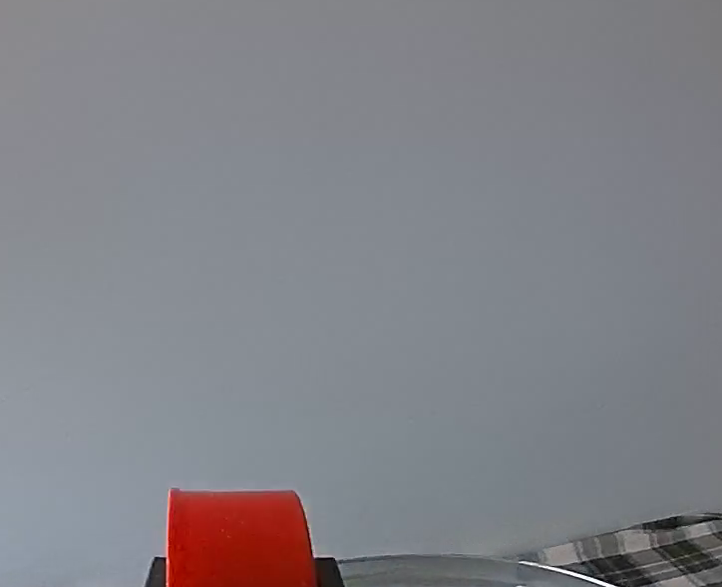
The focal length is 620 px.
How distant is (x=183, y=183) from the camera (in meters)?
0.366

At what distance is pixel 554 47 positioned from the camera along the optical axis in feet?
1.327

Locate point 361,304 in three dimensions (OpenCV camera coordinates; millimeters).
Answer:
(0, 7, 387)

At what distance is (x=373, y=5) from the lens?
0.379 meters

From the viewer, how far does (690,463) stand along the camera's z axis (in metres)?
0.445

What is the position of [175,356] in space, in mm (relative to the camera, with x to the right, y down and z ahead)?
(-115, 38, 368)

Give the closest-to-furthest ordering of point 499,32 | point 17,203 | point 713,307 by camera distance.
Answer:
point 17,203
point 499,32
point 713,307

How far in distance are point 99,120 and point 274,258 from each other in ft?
0.470

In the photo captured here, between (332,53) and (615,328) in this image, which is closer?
(332,53)

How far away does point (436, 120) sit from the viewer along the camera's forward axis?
39.1cm

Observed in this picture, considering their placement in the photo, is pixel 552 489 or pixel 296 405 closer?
pixel 296 405

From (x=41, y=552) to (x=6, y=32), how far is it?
14.32 inches

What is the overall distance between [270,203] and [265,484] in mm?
180

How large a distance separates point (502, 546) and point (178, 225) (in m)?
0.317

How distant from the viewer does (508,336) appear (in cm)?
40.7

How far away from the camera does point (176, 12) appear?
14.07 inches

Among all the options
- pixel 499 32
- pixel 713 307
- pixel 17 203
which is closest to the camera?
pixel 17 203

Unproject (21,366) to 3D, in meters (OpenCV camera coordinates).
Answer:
(-0.218, 0.041, 0.351)

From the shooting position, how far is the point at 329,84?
37.8 cm

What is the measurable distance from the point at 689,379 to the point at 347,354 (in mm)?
280

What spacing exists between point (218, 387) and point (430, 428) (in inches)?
5.56

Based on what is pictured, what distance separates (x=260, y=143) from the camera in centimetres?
37.3
